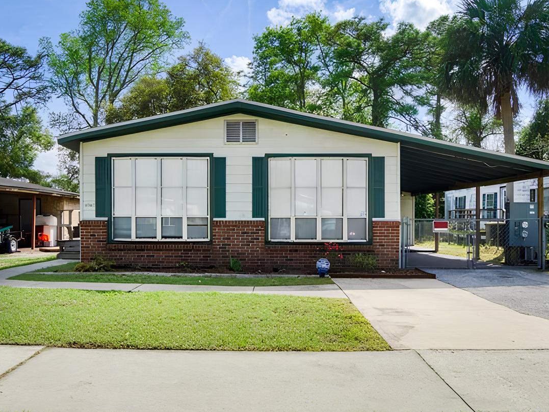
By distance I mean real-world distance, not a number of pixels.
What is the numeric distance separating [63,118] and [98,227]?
29.7 m

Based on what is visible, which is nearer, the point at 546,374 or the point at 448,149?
the point at 546,374

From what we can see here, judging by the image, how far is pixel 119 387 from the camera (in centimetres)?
390

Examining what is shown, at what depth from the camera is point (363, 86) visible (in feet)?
104

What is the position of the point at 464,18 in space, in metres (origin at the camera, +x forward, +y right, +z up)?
(20.23, 8.85, 8.74)

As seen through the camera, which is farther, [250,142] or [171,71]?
[171,71]

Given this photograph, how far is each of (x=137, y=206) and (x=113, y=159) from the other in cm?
135

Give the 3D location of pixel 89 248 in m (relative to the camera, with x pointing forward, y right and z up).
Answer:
(11.18, -4.70, -1.07)

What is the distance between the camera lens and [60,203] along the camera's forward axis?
76.7 ft

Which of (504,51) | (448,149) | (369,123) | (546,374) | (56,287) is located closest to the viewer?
(546,374)

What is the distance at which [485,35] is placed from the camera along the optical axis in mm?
19441

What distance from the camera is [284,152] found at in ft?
36.1

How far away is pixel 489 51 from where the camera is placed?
19602 mm

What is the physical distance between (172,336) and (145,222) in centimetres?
633

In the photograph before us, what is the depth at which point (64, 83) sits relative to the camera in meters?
36.4

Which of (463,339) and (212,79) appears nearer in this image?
(463,339)

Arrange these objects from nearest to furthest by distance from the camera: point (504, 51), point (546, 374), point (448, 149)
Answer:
point (546, 374), point (448, 149), point (504, 51)

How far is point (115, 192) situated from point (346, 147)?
235 inches

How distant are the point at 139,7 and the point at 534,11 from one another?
2848 cm

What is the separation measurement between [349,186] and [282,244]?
88.1 inches

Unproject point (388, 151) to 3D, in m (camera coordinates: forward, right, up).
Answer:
(10.98, 2.88, 1.38)

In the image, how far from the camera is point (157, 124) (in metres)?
11.0

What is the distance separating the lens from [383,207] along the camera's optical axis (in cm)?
1093
